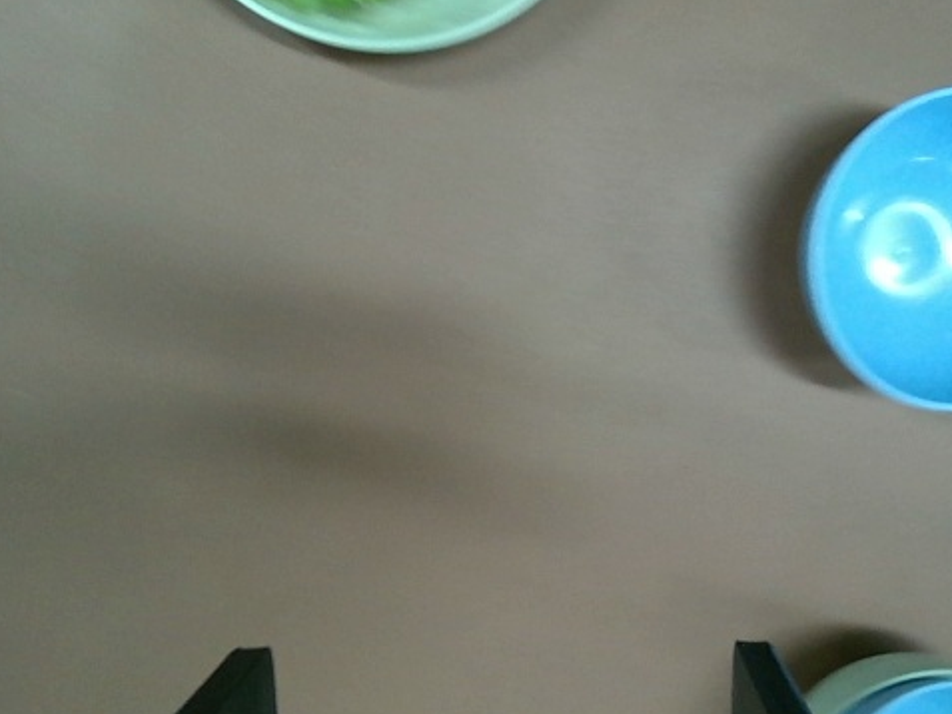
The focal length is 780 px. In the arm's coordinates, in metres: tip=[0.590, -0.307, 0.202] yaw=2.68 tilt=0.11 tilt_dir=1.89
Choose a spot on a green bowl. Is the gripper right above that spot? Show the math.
Green bowl: pixel (845, 689)
Going straight down, the gripper lands at: (500, 425)
Offset right in the picture ≈ 0.161 m
Offset up in the picture ≈ -0.129 m
Picture right, in the arm's axes = (cos(yaw), sin(yaw)) = (cos(2.68), sin(2.68)) = (-0.895, 0.445)
Picture up, in the arm's axes = (-sin(yaw), cos(yaw)) = (-0.445, -0.895)
Move = offset right × picture right + offset up × picture up = 0.161 × (-0.895, 0.445) + (-0.129) × (-0.445, -0.895) = (-0.087, 0.187) m
Target = tip + move = (0.590, -0.307) + (-0.087, 0.187) = (0.503, -0.120) m
Length of the move = √((-0.087)² + 0.187²) = 0.206 m
Lined up (within 0.02 m)? 0.206 ≥ 0.02, so no
